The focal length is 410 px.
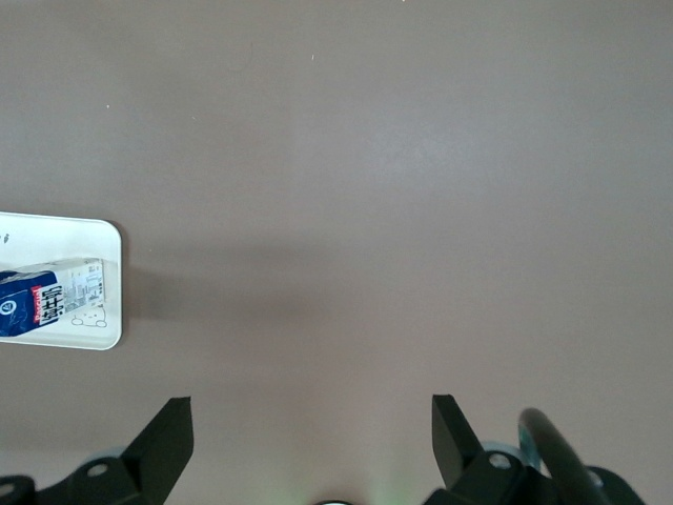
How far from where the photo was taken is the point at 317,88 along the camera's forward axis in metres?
0.616

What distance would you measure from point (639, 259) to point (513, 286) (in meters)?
0.205

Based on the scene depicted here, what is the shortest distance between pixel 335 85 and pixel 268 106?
10.7 cm

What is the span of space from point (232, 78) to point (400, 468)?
0.710m

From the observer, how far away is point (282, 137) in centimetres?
62.9

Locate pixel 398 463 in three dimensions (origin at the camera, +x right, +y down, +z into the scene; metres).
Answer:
(0.104, 0.371, 0.717)

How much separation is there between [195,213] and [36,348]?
0.373 m

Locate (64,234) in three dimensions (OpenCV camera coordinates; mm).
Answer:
(-444, -32, 653)

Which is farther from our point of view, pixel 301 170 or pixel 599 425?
pixel 599 425

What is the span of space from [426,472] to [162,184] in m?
0.668

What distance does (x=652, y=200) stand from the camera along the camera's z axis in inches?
24.91

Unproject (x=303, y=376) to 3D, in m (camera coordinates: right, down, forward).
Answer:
(-0.061, 0.208, 0.693)

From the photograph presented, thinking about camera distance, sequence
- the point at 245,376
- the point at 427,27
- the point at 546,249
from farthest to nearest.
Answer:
the point at 245,376 > the point at 546,249 > the point at 427,27

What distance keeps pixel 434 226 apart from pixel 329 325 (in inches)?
9.26

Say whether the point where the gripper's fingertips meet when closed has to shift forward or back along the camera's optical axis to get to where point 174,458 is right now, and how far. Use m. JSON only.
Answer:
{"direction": "back", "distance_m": 0.031}

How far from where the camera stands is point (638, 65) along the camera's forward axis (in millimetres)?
600

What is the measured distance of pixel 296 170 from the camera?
636 mm

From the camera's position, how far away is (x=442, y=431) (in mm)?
136

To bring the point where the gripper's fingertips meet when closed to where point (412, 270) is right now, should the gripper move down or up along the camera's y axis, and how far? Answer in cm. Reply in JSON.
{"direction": "up", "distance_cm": 3.3}

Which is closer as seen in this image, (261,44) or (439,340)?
(261,44)

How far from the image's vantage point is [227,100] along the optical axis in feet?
2.038

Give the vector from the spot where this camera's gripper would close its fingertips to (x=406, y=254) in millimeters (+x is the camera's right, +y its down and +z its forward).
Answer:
(119, -60, 491)

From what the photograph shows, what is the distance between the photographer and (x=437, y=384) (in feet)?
2.267

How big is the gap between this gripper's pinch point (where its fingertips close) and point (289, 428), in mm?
604

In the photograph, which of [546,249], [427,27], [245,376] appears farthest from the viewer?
[245,376]

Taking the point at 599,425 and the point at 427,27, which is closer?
the point at 427,27

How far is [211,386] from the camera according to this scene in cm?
69.9
